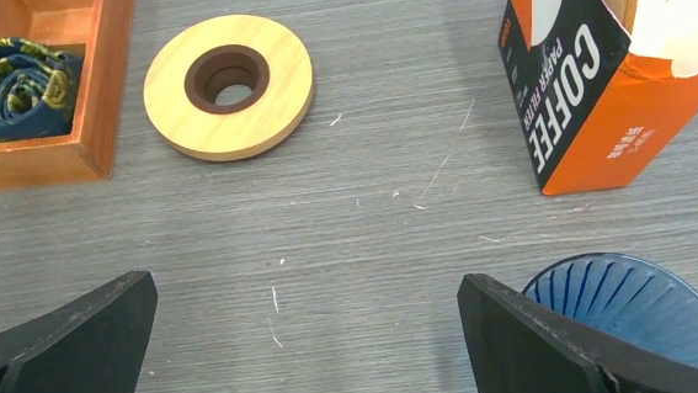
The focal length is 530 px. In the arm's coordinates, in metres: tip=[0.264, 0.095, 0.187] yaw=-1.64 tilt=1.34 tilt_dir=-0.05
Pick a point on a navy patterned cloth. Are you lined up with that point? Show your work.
Navy patterned cloth: pixel (14, 97)
Spot straight below the gripper: (345, 389)
Offset right in the image ≈ -0.220 m
Offset up in the image ≈ 0.193 m
Image right, in the arm's axes = (cos(yaw), sin(yaw)) = (cos(-1.64), sin(-1.64)) = (-0.069, -0.998)
Image up, in the arm's axes = (-sin(yaw), cos(yaw)) = (0.998, -0.069)
Move = offset right · image right + offset up · image up = -0.220 · (-0.069, -0.998) + 0.193 · (0.998, -0.069) = (0.208, 0.206) m
Goal = tip + move = (0.264, 0.095) + (0.208, 0.206) = (0.472, 0.301) m
Length of the move = √(0.208² + 0.206²) = 0.293 m
Lined up (within 0.02 m)? 0.293 ≥ 0.02, so no
